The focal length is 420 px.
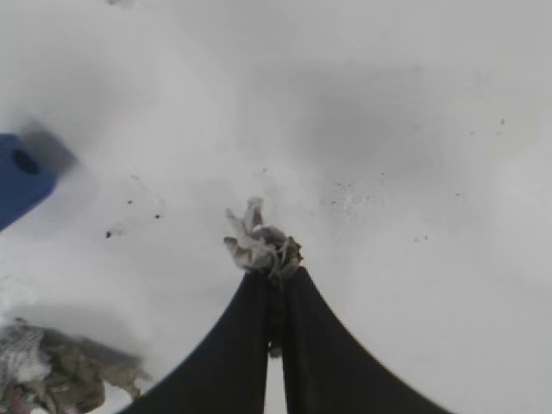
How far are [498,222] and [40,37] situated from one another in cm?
14.9

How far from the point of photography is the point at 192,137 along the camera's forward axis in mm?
127

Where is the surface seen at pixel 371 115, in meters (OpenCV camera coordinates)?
(0.028, -0.022, 0.126)

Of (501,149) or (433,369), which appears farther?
(433,369)

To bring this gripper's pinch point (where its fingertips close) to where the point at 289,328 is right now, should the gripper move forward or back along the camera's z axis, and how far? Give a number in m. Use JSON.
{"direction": "back", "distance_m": 0.027}

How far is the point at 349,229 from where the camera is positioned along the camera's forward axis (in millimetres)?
142

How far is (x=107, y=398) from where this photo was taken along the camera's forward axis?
16.9 cm

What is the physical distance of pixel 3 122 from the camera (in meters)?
0.123

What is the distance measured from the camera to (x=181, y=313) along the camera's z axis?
6.04 inches

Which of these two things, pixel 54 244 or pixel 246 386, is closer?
pixel 246 386

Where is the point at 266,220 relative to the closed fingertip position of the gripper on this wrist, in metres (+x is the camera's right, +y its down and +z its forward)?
(-0.003, -0.016, 0.018)

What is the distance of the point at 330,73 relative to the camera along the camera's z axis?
0.121 metres

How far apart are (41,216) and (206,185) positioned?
0.176ft

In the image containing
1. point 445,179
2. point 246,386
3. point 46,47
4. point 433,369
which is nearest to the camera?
point 246,386

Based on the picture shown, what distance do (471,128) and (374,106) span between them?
0.101 feet

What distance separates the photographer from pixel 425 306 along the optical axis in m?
0.156

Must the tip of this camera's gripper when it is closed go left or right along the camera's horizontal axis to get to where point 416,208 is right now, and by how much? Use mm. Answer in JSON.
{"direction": "right", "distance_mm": 47}

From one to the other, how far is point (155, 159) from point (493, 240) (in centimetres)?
11.5

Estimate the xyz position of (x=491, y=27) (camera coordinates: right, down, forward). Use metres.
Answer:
(0.059, -0.045, 0.117)

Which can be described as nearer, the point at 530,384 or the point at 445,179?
the point at 445,179

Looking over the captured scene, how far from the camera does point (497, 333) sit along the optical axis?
0.531 ft

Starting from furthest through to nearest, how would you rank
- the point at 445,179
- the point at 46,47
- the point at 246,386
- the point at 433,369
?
the point at 433,369 → the point at 445,179 → the point at 46,47 → the point at 246,386

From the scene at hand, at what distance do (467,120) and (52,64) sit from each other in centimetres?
12.0

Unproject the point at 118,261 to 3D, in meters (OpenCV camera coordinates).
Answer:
(-0.054, 0.024, 0.144)

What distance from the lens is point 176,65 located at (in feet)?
0.388

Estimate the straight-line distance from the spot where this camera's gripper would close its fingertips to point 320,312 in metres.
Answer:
0.032

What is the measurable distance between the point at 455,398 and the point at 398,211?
9.1 cm
